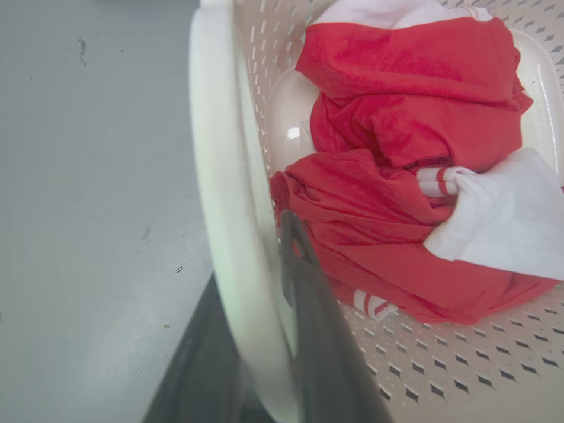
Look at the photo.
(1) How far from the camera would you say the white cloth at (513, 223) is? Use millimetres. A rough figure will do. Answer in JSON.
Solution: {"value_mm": 191}
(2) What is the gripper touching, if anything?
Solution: Seemingly the basket's rim
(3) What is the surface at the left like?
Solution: Plain grey, with a few dark marks
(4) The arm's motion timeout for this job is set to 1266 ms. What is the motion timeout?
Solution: The motion timeout is 1266 ms.
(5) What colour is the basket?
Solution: The basket is white or off-white.
